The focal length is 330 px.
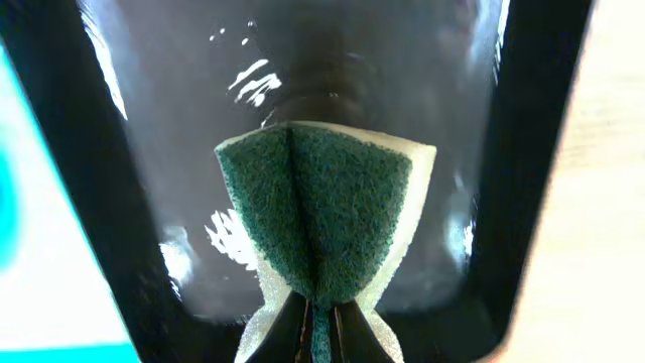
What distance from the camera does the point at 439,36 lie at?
0.458 feet

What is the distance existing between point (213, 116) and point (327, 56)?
0.059 metres

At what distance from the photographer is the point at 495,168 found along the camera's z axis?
15.5 centimetres

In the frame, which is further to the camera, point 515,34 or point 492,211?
point 492,211

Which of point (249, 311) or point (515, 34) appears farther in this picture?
point (249, 311)

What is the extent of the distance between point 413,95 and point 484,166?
53 mm

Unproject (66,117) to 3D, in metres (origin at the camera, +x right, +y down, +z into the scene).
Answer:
(-0.096, -0.024, 0.123)

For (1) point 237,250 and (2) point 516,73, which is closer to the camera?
(2) point 516,73

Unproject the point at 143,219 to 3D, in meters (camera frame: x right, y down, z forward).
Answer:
(-0.090, 0.020, 0.167)

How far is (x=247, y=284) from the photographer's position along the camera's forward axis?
19.6 cm

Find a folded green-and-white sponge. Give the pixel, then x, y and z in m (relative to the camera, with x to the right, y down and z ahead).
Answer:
(323, 211), at (0.001, 0.008, 0.087)

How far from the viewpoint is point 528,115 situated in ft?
0.426

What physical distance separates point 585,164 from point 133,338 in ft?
0.806

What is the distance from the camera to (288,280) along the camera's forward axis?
0.273ft

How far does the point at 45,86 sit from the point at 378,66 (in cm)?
12.8

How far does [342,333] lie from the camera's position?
6.3cm

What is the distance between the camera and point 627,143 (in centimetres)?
16.5

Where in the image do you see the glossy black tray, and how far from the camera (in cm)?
[120,182], 15.1 cm

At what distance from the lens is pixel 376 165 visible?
83 millimetres
